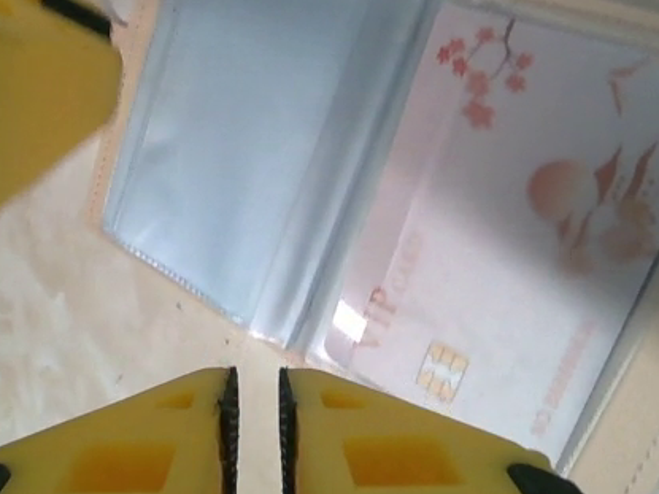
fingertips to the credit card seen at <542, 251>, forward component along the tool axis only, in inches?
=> 1.3 inches
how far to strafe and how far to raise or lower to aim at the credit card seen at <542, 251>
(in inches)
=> 2.2 inches right, 0.1 inches up
